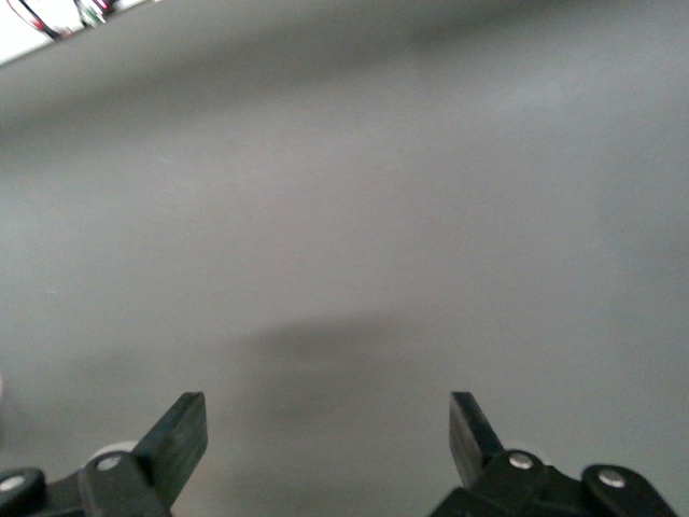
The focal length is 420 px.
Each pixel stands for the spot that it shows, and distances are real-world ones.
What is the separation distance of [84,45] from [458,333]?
77.7cm

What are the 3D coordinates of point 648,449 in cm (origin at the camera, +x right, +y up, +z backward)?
(44.0, -27.7, -60.3)

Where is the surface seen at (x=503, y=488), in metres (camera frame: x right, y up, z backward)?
(0.037, -0.054, -0.098)

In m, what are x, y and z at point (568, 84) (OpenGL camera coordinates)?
(0.288, 0.228, -0.537)

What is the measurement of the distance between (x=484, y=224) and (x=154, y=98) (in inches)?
22.31

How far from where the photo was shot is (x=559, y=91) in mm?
541

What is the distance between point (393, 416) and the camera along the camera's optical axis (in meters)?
0.693

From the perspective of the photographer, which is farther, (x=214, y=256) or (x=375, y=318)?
(x=214, y=256)

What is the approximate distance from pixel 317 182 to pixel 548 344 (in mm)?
422

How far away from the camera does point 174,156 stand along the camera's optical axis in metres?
0.696

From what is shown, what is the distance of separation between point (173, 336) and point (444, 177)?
0.558 meters

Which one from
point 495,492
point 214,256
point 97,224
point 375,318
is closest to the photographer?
point 495,492

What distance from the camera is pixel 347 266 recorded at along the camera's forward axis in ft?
2.168

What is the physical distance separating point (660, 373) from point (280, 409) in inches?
23.36

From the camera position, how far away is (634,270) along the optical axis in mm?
561

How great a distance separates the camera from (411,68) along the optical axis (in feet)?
1.900

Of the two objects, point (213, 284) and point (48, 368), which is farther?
point (48, 368)

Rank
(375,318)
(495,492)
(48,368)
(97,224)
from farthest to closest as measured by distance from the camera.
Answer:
1. (48,368)
2. (97,224)
3. (375,318)
4. (495,492)

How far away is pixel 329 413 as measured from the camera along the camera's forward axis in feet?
2.364

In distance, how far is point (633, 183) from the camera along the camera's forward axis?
0.541 m

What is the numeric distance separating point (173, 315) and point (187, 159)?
0.282 meters

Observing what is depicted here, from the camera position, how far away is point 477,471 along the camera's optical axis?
0.117 metres

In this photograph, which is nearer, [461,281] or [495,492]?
[495,492]
